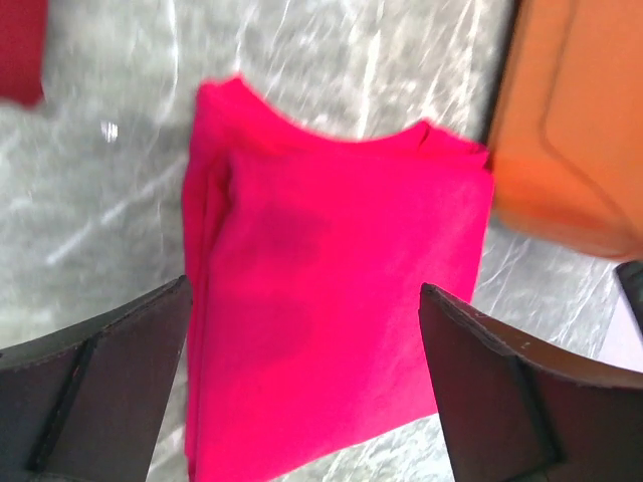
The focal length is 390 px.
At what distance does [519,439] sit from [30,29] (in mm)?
173

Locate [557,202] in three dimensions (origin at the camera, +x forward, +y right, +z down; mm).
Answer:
(275, 167, -29)

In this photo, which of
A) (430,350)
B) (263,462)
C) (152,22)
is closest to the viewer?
(430,350)

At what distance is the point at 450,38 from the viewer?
0.949 ft

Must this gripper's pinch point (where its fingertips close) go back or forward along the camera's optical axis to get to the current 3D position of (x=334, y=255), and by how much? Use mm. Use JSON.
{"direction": "forward", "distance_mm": 84}

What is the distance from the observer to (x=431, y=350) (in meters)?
0.13

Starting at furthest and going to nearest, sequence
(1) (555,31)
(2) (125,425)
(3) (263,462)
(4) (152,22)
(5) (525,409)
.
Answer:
(1) (555,31) > (3) (263,462) > (4) (152,22) > (2) (125,425) > (5) (525,409)

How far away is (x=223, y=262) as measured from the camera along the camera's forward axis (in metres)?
0.19

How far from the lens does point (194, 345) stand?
0.22 meters

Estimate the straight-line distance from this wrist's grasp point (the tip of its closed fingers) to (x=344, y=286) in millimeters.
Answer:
99

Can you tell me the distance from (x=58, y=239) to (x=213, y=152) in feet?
0.27

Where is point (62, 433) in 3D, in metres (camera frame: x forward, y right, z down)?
(0.076, -0.050, 0.037)

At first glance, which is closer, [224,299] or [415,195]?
[224,299]

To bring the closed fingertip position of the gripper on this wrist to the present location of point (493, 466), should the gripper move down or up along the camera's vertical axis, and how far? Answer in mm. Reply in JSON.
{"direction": "down", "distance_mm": 31}

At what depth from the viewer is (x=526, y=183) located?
28.9cm

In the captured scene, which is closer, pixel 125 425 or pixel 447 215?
pixel 125 425

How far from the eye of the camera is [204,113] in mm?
194

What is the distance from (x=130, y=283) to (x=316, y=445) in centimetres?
16.7

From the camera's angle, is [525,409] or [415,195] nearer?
[525,409]

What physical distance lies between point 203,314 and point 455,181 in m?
0.19

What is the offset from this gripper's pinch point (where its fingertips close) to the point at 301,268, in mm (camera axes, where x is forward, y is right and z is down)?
(76, -4, -3)

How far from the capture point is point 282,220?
0.684 feet

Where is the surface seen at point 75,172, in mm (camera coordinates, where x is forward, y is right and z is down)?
(176, -110, -32)

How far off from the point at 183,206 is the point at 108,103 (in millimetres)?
57

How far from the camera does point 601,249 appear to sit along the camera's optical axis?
271 millimetres

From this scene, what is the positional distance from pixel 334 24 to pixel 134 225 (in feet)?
0.53

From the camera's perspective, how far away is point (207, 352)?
8.24 inches
